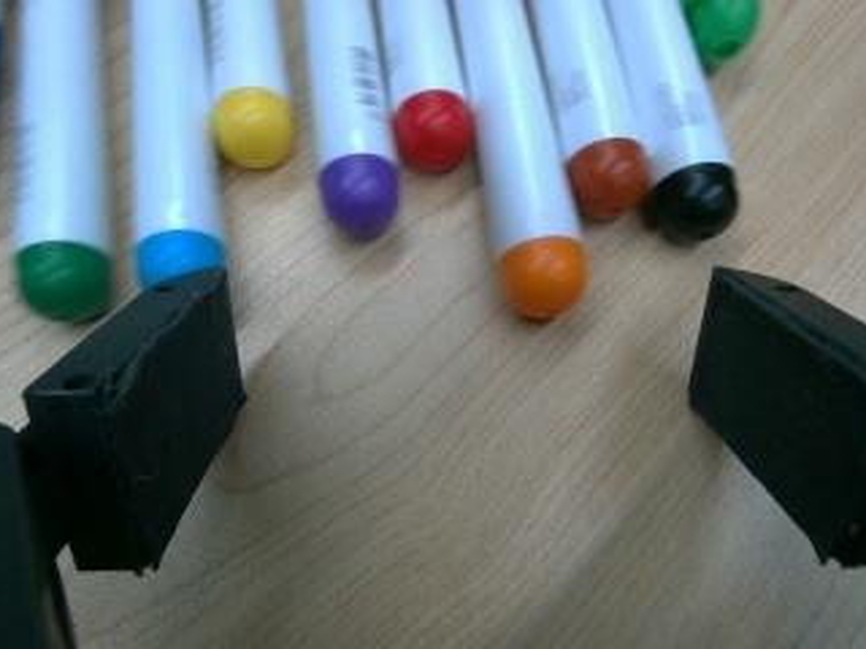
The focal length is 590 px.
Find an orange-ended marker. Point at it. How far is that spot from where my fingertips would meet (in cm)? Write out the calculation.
Where the fingertips would meet: pixel (456, 298), depth ~ 10.8 cm
Orange-ended marker: pixel (542, 274), depth ~ 9.7 cm
Forward = object depth - fingertip depth = 9.7 - 10.8 = -1.1 cm
Right of the fingertips ~ 1.4 cm
Down from the fingertips ~ -0.4 cm
Straight-line distance = sqrt(forward**2 + right**2 + down**2) = sqrt((-1.1)**2 + 1.4**2 + (-0.4)**2) = 1.8 cm
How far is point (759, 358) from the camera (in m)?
0.077
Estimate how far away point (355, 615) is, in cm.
8.7
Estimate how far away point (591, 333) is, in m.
0.106
